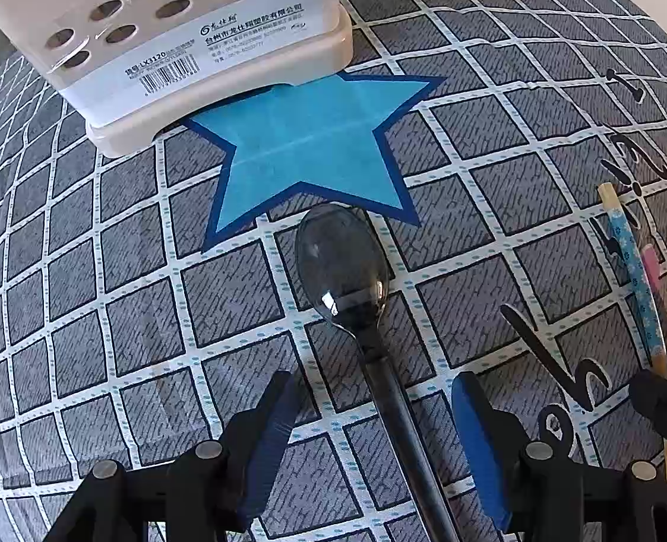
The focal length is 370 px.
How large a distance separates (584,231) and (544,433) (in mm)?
87

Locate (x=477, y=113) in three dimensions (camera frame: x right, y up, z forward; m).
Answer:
(0.067, 0.077, 0.155)

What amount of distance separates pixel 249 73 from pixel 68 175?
12.6cm

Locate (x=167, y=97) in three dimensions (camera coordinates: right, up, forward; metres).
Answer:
(-0.083, 0.084, 0.152)

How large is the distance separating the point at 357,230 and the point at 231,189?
59 millimetres

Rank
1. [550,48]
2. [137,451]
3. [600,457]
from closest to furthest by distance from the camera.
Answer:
1. [600,457]
2. [137,451]
3. [550,48]

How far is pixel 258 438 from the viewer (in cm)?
8.1

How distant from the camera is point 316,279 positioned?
0.136 m

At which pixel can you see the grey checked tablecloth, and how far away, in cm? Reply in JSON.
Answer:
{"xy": [489, 165], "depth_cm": 14.5}

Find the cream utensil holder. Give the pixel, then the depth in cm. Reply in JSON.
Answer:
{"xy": [191, 17], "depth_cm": 11.7}

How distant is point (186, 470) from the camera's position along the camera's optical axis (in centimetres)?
6.9

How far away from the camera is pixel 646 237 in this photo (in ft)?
0.412

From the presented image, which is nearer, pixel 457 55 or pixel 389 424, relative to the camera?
pixel 389 424

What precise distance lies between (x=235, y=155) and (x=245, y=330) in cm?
8.1

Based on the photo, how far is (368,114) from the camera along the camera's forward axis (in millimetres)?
159

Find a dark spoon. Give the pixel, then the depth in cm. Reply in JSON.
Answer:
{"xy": [341, 266], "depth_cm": 13.6}

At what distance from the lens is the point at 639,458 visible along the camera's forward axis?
0.317 feet

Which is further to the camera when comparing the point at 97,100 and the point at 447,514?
the point at 97,100

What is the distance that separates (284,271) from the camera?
0.139 meters

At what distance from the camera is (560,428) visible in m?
0.108
